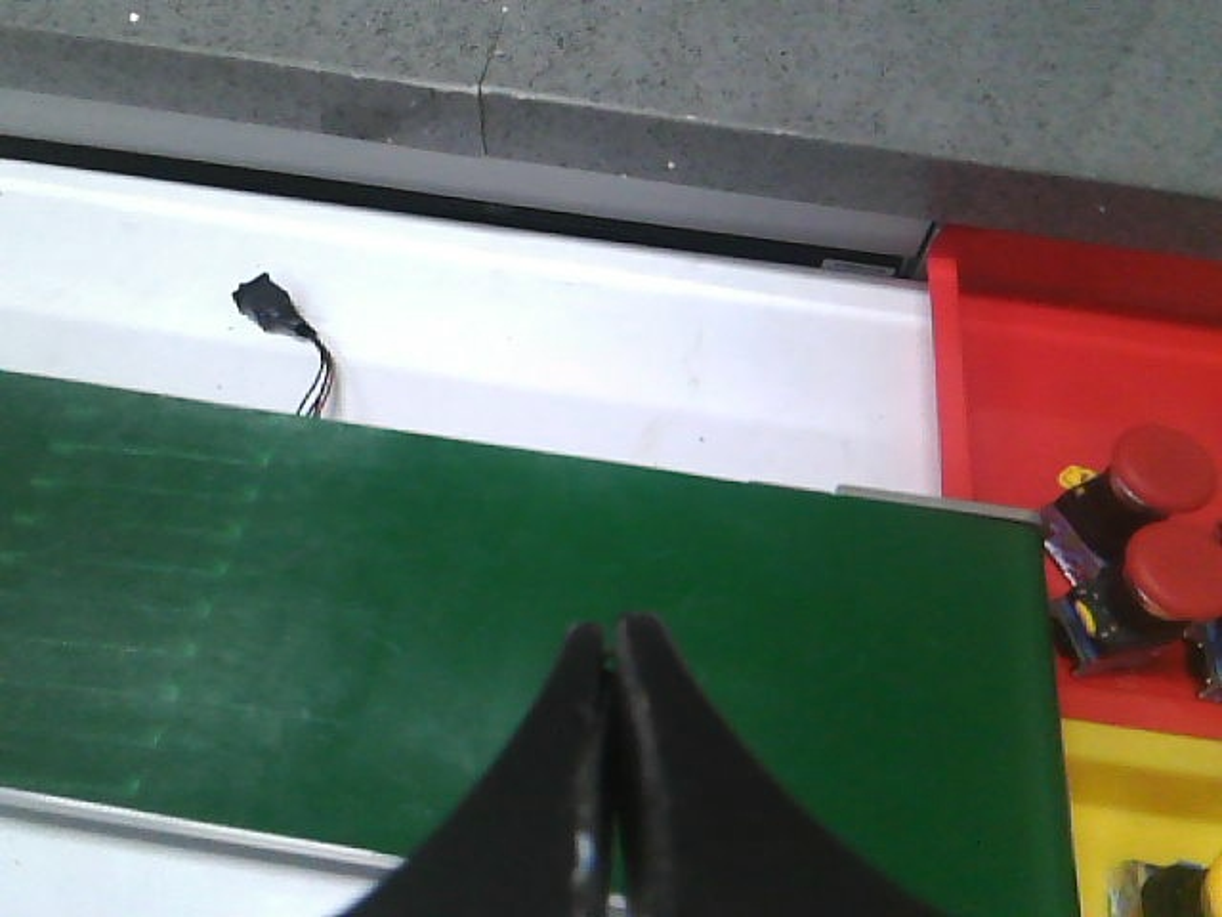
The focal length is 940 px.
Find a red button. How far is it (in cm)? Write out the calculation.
Pixel: (1173, 558)
Endpoints: (1173, 522), (1173, 619)
Span in the image = 619 - 522 = 97 px
Physical span ≈ 3.6 cm
Depth = focal length × physical span / span in the image = 940 × 3.6 / 97 = 34.9 cm
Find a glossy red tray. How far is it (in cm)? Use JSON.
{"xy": [1066, 342], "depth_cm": 47.8}
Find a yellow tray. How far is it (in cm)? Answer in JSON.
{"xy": [1142, 788], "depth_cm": 34.9}
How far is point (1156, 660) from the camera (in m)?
0.39
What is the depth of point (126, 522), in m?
0.33
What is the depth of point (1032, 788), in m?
0.30
